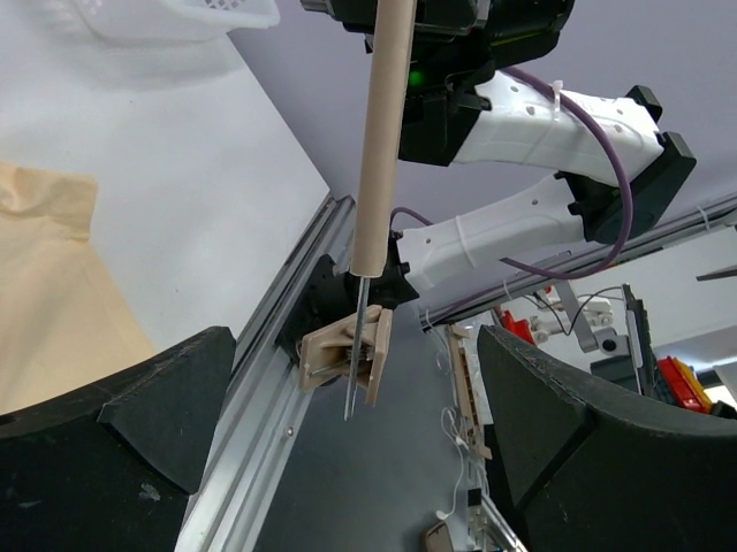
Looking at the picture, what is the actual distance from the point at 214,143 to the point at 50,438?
54.0 cm

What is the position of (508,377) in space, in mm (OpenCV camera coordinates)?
(35, 25, 116)

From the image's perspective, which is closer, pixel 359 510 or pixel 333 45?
pixel 359 510

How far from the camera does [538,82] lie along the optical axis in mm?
352

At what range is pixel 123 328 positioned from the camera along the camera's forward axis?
352mm

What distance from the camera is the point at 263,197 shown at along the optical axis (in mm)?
596

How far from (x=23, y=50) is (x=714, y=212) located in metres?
0.90

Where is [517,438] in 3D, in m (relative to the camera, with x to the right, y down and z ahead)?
(0.036, 0.038, 0.109)

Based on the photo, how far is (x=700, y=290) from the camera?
2555 mm

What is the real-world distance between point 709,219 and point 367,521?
2.264 ft

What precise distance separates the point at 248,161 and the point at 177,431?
1.774 ft

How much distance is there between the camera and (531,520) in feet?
0.33

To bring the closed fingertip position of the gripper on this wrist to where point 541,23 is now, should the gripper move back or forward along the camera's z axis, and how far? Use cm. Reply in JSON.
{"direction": "forward", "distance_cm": 12.2}

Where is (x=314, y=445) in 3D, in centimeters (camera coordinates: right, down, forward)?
(-6.3, 18.2, 50.1)

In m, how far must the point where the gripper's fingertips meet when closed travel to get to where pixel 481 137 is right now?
0.24

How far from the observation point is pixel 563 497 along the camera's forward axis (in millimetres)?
84

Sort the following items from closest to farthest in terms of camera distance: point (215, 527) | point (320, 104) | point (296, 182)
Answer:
point (215, 527) < point (296, 182) < point (320, 104)

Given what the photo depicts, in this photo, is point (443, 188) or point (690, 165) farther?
point (443, 188)

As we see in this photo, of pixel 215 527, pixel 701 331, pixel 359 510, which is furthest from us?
pixel 701 331

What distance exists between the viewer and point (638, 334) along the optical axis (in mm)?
673

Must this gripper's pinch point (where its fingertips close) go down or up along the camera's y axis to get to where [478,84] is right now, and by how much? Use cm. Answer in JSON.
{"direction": "up", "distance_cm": 15.8}

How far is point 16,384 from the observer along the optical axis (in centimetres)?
27.7

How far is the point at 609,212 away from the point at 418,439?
0.46 m

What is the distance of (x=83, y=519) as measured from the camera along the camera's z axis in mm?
73

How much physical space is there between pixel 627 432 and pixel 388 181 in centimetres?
9.3

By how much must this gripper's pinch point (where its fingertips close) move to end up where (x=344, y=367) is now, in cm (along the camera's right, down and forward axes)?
(-0.3, 1.3, 0.5)

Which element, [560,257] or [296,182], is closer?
[296,182]
